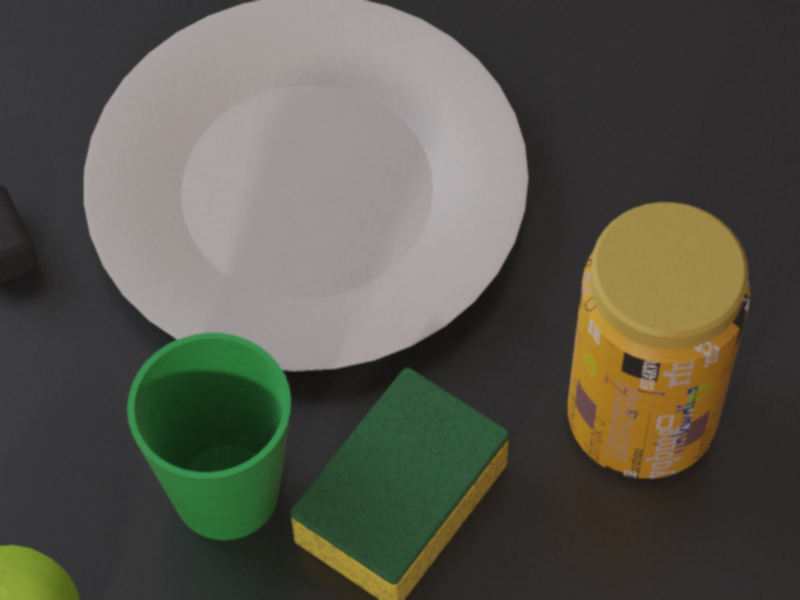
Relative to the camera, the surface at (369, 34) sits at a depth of 118 cm.
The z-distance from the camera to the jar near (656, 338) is 94 cm.
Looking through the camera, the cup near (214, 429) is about 106 cm away.
